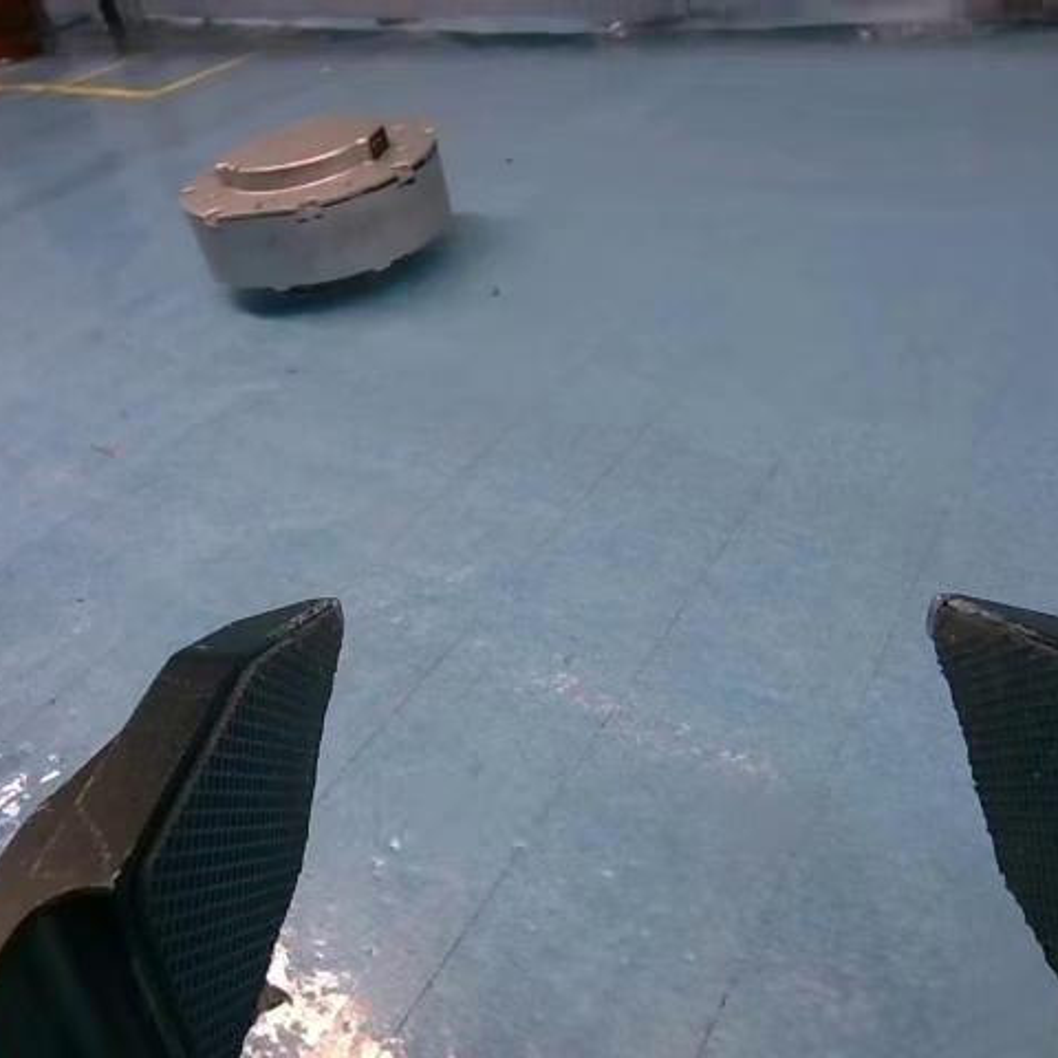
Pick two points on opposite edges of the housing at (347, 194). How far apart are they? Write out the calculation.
True size: about 9.9 cm
Edge pixels: (193, 230), (445, 172)
Size in the image = sqrt((445 - 193)^2 + (230 - 172)^2) = 259 px
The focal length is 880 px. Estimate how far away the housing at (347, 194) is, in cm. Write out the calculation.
Distance from the camera = focal length * true size / size in the image = 880 * 9.9 / 259 = 33.6 cm
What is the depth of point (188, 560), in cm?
24.0
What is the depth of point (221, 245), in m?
0.332
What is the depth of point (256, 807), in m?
0.075
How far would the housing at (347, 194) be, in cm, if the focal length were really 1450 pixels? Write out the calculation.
Distance from the camera = focal length * true size / size in the image = 1450 * 9.9 / 259 = 55.4 cm
